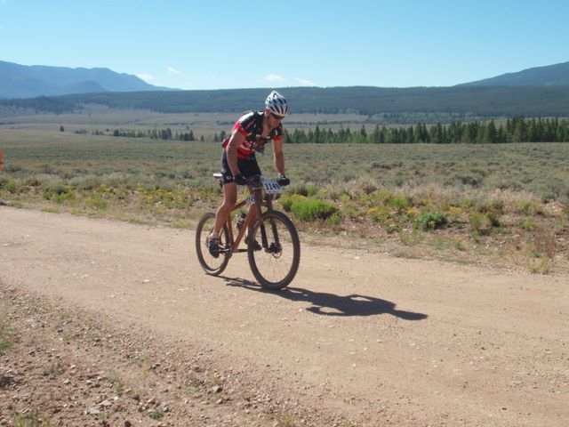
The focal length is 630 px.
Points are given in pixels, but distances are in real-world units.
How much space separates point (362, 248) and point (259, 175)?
9.77 feet

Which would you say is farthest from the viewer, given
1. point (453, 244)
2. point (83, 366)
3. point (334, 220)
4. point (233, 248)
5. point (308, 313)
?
point (334, 220)

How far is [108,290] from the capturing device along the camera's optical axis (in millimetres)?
6938

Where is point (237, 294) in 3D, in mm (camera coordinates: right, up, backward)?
(-496, -864, -6641)

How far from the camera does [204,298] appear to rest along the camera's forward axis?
654cm

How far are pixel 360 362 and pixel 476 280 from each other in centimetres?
290

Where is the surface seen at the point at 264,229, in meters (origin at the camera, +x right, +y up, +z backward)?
(-0.22, -0.17, -6.83)

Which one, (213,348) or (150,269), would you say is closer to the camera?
(213,348)

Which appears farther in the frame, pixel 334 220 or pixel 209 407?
pixel 334 220

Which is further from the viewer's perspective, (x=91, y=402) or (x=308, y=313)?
(x=308, y=313)

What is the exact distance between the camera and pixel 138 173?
135 feet

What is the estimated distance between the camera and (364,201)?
47.0ft

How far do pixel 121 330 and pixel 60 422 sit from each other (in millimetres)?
1479

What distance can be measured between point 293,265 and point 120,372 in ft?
7.68

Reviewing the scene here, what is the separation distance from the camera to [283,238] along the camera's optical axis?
6.69 metres

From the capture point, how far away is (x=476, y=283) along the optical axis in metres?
6.96

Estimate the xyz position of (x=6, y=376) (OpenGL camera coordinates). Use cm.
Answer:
(-216, -127, -486)

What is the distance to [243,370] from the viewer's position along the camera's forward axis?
467 centimetres

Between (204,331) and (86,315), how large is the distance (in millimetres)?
1358

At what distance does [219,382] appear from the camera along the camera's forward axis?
14.9ft

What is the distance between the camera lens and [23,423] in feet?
13.7

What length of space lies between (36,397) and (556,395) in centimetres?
361

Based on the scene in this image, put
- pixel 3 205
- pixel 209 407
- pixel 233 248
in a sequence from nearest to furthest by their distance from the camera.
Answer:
1. pixel 209 407
2. pixel 233 248
3. pixel 3 205
